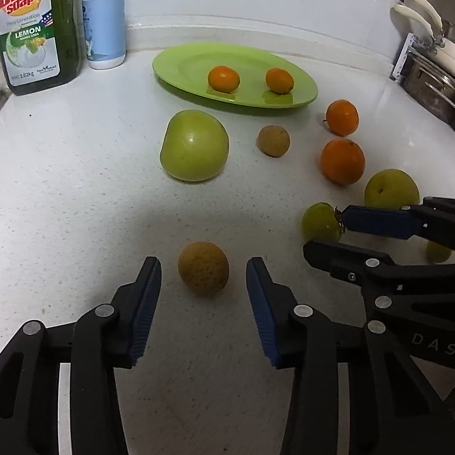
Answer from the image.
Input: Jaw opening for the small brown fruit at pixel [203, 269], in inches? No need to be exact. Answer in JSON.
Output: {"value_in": 1}
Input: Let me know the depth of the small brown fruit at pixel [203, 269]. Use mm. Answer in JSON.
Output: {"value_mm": 119}
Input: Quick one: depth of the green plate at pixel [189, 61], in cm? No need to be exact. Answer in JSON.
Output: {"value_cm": 33}
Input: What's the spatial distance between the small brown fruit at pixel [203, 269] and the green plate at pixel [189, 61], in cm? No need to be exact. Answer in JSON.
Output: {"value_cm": 31}
